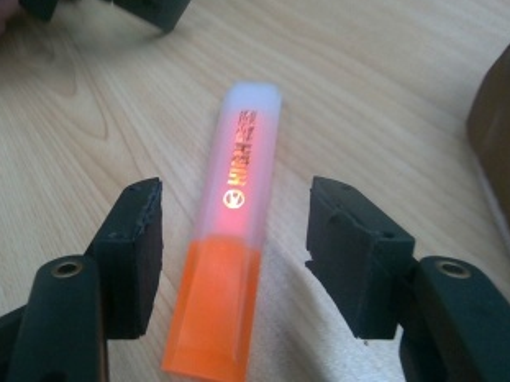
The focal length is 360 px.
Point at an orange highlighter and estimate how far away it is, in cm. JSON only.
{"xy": [207, 348], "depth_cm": 9.9}
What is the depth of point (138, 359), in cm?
11.0
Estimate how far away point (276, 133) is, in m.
0.149
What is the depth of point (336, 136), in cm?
15.5
